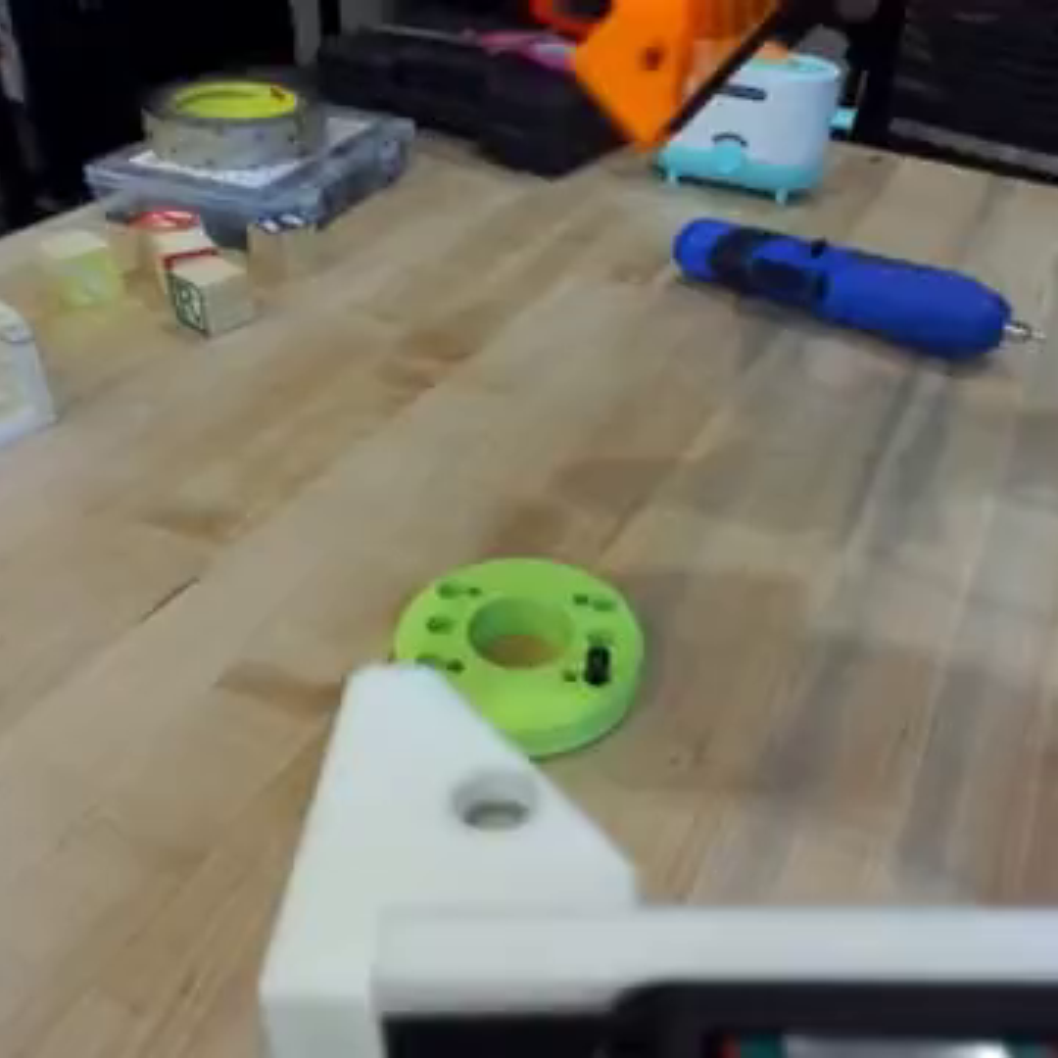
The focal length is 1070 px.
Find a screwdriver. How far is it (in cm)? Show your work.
Position in the image: (839, 286)
Edge pixels: (674, 246), (1037, 337)
Size in the image = sqrt((1037 - 674)^2 + (337 - 246)^2) = 374 px
Actual size ≈ 22.8 cm
Distance = focal length * actual size / size in the image = 1070 * 22.8 / 374 = 65.2 cm
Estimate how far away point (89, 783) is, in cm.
33.9
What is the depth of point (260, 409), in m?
0.520
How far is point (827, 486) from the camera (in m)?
0.506
